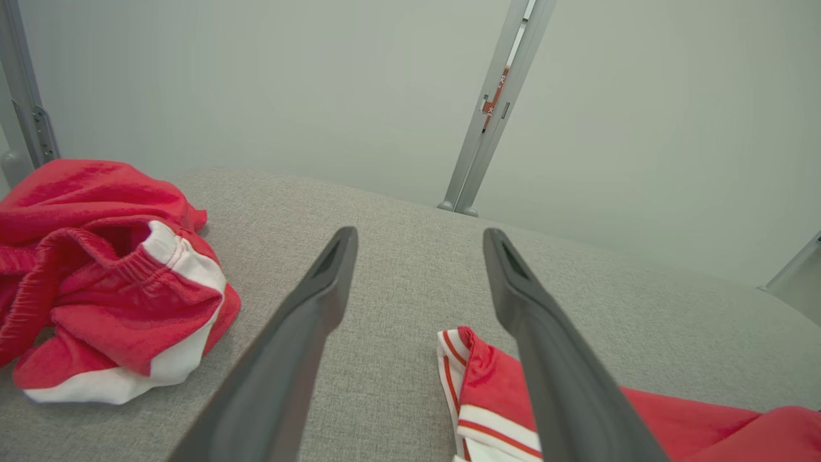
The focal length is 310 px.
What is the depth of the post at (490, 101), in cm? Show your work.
True span ≈ 7.9 cm
Edges: (477, 97), (512, 109)
Apparent span = √((512 − 477)² + (109 − 97)²) = 37 px
Depth = focal length × true span ÷ apparent span = 310 × 7.9 ÷ 37 = 66.2 cm
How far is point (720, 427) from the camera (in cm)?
23.0
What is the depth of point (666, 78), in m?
0.623
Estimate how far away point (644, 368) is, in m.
0.278
